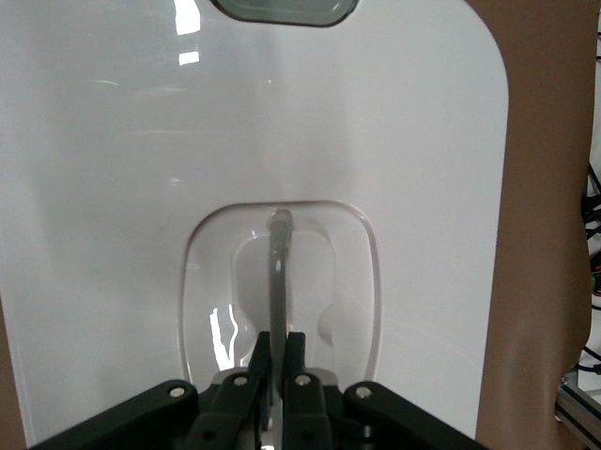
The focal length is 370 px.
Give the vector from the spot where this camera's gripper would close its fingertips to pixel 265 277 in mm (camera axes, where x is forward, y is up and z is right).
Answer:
(128, 23, -20)

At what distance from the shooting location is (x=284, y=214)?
30.8cm

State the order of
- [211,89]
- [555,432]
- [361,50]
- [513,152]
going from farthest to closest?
[555,432] > [513,152] > [361,50] > [211,89]

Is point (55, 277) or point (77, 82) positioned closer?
point (77, 82)

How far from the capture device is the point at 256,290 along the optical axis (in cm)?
28.5

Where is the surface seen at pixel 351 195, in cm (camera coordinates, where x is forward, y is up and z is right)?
(29.1, 2.7, 3.8)

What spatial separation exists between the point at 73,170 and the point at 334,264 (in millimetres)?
241

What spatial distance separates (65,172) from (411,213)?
301mm

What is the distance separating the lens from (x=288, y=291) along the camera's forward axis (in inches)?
13.11

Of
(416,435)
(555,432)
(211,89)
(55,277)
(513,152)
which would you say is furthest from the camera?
(555,432)

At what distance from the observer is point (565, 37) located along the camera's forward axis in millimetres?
432

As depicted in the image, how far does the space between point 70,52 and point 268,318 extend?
0.263 m

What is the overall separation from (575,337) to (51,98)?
685 millimetres

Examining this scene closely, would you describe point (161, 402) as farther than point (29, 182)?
No

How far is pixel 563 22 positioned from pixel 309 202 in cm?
40.7

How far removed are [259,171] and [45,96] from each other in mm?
190

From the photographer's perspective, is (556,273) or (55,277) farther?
(556,273)

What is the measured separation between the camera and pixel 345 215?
12.39 inches

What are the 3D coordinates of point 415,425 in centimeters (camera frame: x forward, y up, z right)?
(9.6, -5.2, 3.0)

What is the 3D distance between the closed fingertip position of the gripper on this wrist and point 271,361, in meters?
0.025

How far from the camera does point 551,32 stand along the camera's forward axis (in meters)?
0.429

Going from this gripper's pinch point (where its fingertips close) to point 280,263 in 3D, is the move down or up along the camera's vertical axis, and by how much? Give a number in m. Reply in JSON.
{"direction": "up", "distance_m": 0.045}

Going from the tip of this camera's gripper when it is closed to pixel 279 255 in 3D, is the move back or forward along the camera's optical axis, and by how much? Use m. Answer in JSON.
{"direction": "forward", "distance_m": 0.026}

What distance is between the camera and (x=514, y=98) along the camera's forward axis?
0.442m

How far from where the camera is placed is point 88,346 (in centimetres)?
32.5

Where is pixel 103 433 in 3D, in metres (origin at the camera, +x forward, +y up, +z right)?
(0.092, -0.052, -0.051)

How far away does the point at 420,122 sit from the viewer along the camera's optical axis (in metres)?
0.316
